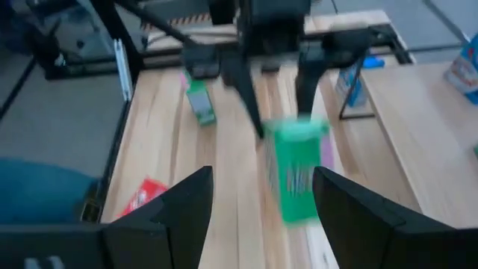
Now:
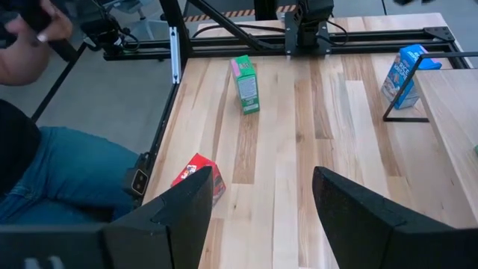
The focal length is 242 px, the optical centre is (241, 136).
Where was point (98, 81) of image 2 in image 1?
[53, 100]
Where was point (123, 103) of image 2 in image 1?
[83, 121]
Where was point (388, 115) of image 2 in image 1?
[343, 114]
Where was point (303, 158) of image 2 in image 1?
[264, 166]
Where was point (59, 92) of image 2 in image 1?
[7, 116]
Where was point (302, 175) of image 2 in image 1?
[264, 184]
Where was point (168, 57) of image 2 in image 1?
[117, 73]
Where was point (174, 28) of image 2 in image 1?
[119, 41]
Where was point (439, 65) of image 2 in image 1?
[382, 63]
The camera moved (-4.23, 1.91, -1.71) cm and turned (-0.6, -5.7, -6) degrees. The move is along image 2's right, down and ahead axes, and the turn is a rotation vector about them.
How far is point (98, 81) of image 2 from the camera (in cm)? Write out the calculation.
Same point in image 1: (53, 100)
Lens distortion: small
Without the rotation = (53, 100) rotated by (0.6, 5.7, 6) degrees = (93, 83)
Parallax in x = 93 − 98 = -5 px, too small to triangulate
Depth ≈ 205.6 cm
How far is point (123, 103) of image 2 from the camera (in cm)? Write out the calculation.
Same point in image 1: (83, 121)
Lens distortion: small
Without the rotation = (83, 121) rotated by (0.6, 5.7, 6) degrees = (118, 105)
Parallax in x = 118 − 123 = -5 px, too small to triangulate
Depth ≈ 186.3 cm
